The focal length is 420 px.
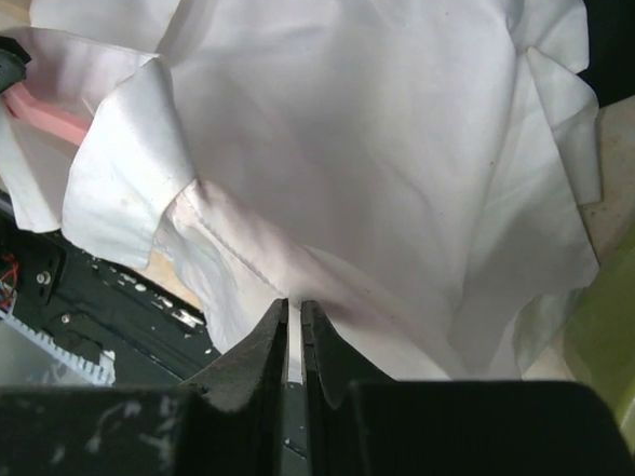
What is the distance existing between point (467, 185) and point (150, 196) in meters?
0.22

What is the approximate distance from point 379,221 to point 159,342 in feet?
0.81

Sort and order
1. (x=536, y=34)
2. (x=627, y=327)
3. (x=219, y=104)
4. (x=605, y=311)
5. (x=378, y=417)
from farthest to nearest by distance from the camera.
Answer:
(x=219, y=104), (x=536, y=34), (x=605, y=311), (x=627, y=327), (x=378, y=417)

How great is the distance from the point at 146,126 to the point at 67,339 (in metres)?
0.38

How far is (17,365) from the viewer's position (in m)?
0.47

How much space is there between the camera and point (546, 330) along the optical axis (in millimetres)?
309

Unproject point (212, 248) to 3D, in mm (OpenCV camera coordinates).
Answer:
(-41, 4, 162)

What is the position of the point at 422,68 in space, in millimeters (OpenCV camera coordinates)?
(70, -112, 285)

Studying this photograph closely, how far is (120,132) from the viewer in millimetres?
160

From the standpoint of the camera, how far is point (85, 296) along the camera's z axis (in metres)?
0.43

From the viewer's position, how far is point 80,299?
436 millimetres

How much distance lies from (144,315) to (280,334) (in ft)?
1.14

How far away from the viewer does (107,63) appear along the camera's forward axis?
8.30 inches

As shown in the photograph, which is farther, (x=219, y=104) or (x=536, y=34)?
(x=219, y=104)

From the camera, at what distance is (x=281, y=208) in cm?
36.6

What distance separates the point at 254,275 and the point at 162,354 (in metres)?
0.30

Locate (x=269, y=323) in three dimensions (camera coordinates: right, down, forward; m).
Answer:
(-0.014, 0.024, 0.120)

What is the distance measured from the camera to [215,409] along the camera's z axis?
0.04 metres

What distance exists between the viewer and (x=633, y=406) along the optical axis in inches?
5.93

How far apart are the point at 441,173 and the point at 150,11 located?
259mm

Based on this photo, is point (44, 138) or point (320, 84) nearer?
point (44, 138)

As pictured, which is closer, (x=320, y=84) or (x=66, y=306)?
(x=320, y=84)

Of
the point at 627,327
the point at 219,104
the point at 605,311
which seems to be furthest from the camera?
the point at 219,104
